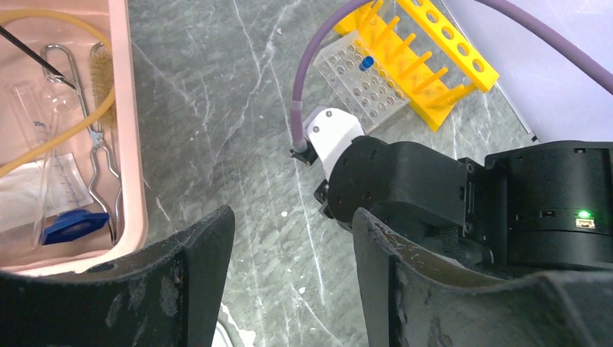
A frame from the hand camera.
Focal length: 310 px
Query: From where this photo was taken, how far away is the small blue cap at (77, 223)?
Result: 30.1 centimetres
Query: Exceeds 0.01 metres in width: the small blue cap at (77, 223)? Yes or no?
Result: yes
